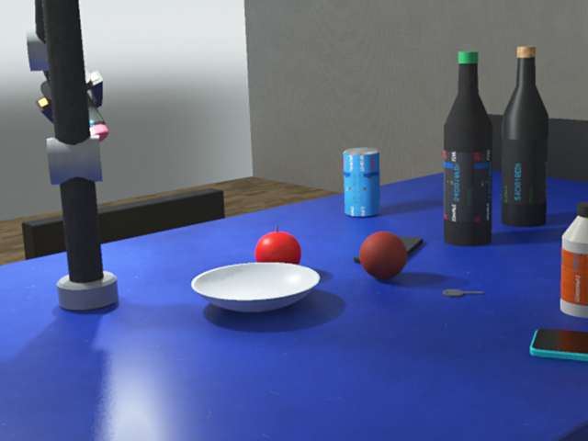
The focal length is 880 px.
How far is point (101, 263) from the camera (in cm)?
116.6
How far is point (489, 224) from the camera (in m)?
1.39
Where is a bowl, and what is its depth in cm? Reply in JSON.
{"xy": [255, 286], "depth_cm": 120.3}
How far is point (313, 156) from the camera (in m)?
6.08
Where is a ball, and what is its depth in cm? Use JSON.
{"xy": [383, 255], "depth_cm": 119.7}
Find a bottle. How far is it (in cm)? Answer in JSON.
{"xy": [525, 149], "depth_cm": 146.5}
